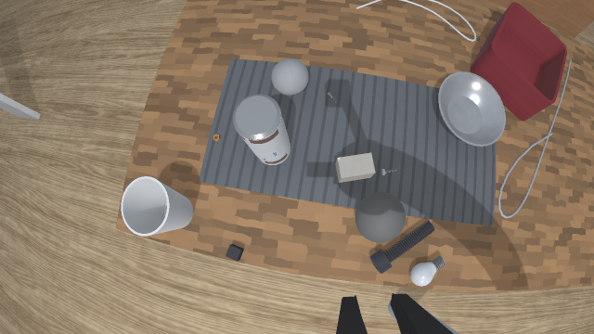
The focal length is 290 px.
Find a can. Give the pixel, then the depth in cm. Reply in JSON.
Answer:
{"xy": [263, 128], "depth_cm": 29.9}

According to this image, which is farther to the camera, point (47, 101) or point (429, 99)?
point (47, 101)

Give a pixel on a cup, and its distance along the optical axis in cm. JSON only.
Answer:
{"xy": [152, 207], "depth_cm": 39.2}

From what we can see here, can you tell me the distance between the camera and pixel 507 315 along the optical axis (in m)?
0.878

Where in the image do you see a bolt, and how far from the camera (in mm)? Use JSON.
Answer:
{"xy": [400, 247], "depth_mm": 372}

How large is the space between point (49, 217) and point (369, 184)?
5.049ft

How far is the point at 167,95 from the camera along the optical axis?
46.8 centimetres

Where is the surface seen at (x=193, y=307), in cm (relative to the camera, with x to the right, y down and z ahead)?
(-39.5, 53.7, 97.5)

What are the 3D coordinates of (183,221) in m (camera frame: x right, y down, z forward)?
(-0.161, 0.077, 0.385)

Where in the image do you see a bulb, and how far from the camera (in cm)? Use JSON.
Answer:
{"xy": [426, 271], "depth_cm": 35.2}

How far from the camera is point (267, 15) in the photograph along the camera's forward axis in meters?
0.491

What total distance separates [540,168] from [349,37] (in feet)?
1.391

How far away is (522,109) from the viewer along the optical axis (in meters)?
0.396

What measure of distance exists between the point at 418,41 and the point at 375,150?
230mm

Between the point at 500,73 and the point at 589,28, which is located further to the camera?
the point at 589,28

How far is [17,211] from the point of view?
1.112 m

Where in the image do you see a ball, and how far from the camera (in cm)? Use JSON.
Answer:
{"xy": [380, 217], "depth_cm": 33.8}

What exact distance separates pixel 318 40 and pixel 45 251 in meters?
1.585

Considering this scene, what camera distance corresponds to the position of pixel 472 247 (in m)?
0.383

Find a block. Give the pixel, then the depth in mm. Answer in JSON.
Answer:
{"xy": [355, 167], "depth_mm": 380}

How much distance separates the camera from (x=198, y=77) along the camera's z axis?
0.471 m

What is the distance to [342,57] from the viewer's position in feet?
1.514

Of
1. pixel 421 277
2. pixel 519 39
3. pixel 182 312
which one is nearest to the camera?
pixel 421 277
